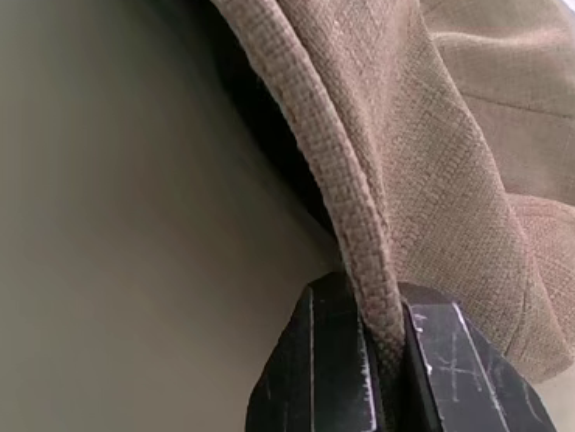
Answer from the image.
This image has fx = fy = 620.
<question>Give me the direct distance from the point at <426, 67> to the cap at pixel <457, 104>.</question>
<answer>About 9 mm, straight-line.</answer>
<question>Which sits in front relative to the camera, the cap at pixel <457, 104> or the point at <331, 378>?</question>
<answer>The point at <331, 378> is nearer.</answer>
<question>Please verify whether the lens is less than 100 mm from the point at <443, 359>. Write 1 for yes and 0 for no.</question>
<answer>1</answer>
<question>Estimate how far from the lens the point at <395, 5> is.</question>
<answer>Around 112 mm.</answer>
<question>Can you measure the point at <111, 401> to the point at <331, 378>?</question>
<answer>Estimated: 46 mm.</answer>
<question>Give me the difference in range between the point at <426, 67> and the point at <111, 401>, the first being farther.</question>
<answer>Estimated 24 mm.</answer>
